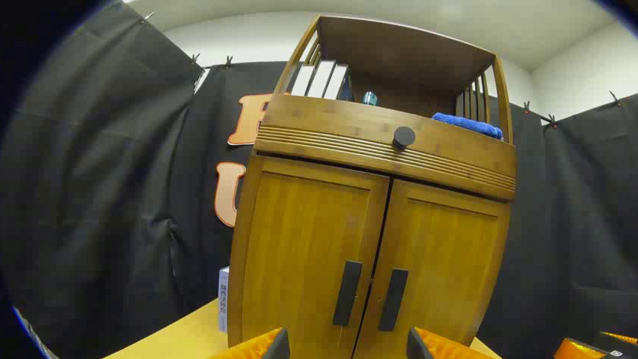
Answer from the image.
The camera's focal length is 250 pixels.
Measured from the camera, pixel <375, 54> is 75 centimetres away.
The depth of pixel <347, 41> is 71 centimetres.
Relative to the camera, pixel <501, 340> sits at a depth of 62 centimetres.
Between pixel <365, 280> and pixel <544, 181>, the one lying at greater depth is pixel <544, 181>.
distance from pixel <347, 41> to pixel <544, 181> is roughly 110 centimetres
From the viewpoint of this photo, pixel <482, 179> is 41 centimetres away.
